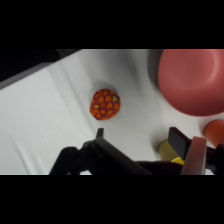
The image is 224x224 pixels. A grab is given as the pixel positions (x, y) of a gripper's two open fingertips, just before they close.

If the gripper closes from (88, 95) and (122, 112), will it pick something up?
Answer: Yes

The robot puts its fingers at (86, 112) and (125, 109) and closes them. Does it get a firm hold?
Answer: Yes

